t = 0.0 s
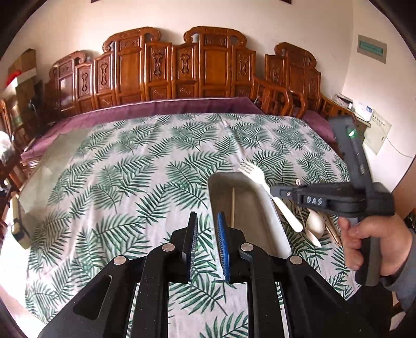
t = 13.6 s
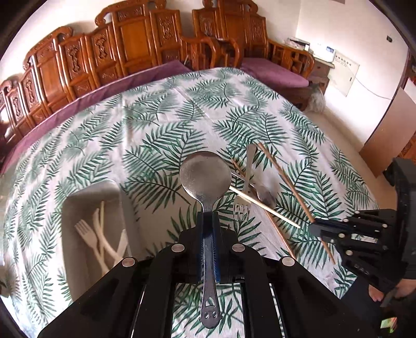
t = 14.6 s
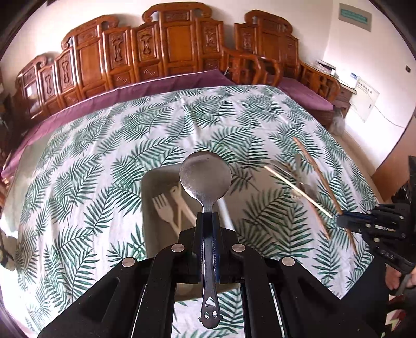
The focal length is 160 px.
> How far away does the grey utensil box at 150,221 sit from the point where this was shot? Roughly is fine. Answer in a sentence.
The range from the camera to the grey utensil box at 150,221 is 241 mm.
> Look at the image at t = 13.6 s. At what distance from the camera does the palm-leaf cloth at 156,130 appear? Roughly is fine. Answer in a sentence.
Looking through the camera, the palm-leaf cloth at 156,130 is about 344 mm away.
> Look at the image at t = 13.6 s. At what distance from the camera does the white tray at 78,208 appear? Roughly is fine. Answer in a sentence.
The camera sees the white tray at 78,208 at a depth of 204 mm.
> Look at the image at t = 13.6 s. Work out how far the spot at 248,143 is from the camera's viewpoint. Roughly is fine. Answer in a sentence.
The scene depth at the spot at 248,143 is 324 mm.
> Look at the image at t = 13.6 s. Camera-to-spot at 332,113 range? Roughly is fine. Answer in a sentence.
From where the picture was taken, the spot at 332,113 is about 1243 mm away.
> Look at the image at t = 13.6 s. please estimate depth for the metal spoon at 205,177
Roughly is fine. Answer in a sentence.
The metal spoon at 205,177 lies at roughly 138 mm from the camera.
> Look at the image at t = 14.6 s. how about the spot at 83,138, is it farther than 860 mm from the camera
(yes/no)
no
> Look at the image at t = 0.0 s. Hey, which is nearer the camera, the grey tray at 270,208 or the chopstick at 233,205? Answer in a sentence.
Of the two, the grey tray at 270,208 and the chopstick at 233,205, the one nearest the camera is the grey tray.
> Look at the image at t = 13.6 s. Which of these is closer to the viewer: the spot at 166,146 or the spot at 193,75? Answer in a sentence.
Looking at the spot at 166,146 and the spot at 193,75, the camera sits closer to the spot at 166,146.
